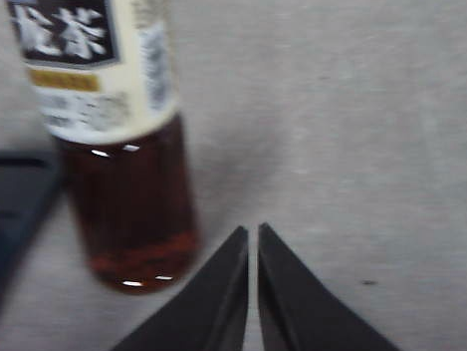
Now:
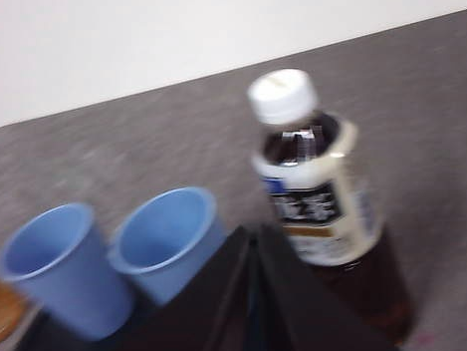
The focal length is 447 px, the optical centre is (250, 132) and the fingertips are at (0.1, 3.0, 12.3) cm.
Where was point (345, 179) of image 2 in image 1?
[128, 1]
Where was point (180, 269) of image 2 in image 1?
out of view
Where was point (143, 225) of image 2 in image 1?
out of view
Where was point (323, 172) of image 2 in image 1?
out of view
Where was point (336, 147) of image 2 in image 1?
out of view
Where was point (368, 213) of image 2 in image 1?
[159, 73]
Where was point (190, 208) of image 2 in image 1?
out of view
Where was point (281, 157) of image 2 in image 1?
out of view
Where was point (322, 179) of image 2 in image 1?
out of view
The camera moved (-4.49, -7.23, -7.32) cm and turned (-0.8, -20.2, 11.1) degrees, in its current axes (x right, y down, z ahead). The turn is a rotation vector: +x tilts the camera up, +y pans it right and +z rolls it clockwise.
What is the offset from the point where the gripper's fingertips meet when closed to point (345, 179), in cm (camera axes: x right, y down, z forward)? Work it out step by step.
Match in image 1: (128, 1)
Lens distortion: small
With the camera's turn undone = (128, 1) rotated by (0.8, 20.2, -11.1) degrees = (265, 10)
Parallax in y = 10 - 179 = -169 px
Pixels from centre = 10 - 132 = -122 px
Depth = (focal length * move down - pixels from centre * move ahead) / parallax = (447 * (-7.23) - (-122) * (-7.32)) / (-169) = (-3231.81 - 893.04) / (-169) = -4124.85 / (-169) = 24.4 cm
Right of the camera = (x - centre x) * depth / focal length = (345 - 250) * 24.4 / 447 = 5.2 cm
Down from the camera = (y - centre y) * depth / focal length = (179 - 132) * 24.4 / 447 = 2.6 cm
Offset = (right, down, depth) - fingertips = (5.2, 2.6, 24.4) - (0.1, 3.0, 12.3) = (5.1, -0.4, 12.1) cm
Between the fingers? no
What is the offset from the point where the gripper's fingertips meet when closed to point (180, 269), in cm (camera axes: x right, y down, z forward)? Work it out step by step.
Match in image 1: out of view, so can't triangulate
Estimated depth ~ 30.6 cm
Right of the camera = (x - centre x) * depth / focal length = (180 - 250) * 30.6 / 447 = -4.8 cm
Down from the camera = (y - centre y) * depth / focal length = (269 - 132) * 30.6 / 447 = 9.4 cm
Offset = (right, down, depth) - fingertips = (-4.8, 9.4, 30.6) - (0.1, 3.0, 12.3) = (-4.9, 6.4, 18.3) cm
Between the fingers? no
